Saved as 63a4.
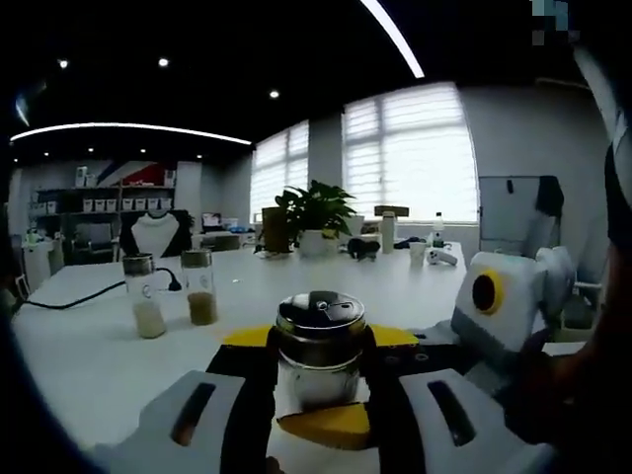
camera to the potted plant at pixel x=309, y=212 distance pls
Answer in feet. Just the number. 3.1
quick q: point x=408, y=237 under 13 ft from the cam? Yes
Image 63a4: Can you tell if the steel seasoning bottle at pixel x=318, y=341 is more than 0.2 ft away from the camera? Yes
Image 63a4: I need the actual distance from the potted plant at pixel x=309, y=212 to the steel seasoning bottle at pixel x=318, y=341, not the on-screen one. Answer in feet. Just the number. 2.9
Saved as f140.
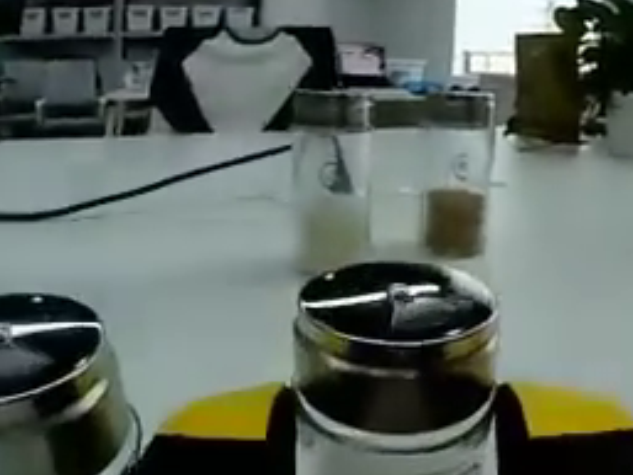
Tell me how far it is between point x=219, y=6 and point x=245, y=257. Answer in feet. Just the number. 16.6
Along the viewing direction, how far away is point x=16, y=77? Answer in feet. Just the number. 13.4
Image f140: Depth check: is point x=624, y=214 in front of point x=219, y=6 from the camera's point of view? Yes
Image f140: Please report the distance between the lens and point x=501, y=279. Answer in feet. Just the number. 1.1
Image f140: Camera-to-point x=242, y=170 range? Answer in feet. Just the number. 2.3
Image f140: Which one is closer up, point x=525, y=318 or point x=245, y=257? point x=525, y=318
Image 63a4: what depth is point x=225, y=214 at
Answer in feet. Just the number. 16.7
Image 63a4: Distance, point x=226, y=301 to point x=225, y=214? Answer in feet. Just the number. 17.4
